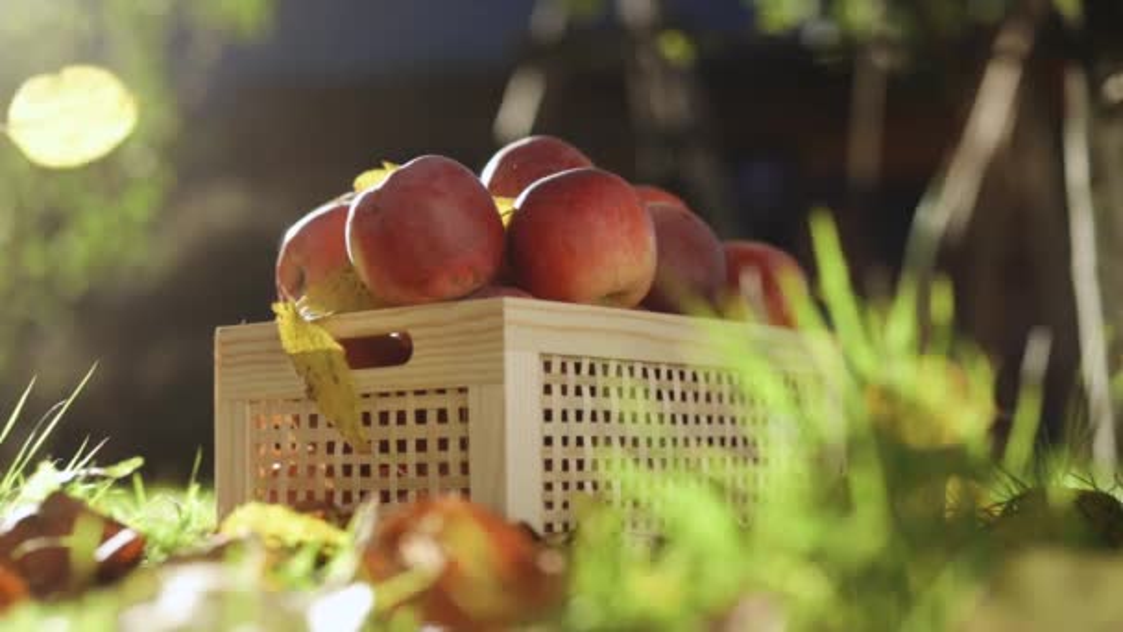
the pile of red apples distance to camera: 114.8 cm
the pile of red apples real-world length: 26.9 cm
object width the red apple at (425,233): 7.9 cm
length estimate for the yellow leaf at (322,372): 8.8 cm
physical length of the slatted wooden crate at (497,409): 30.8 cm
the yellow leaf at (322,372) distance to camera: 111.7 cm
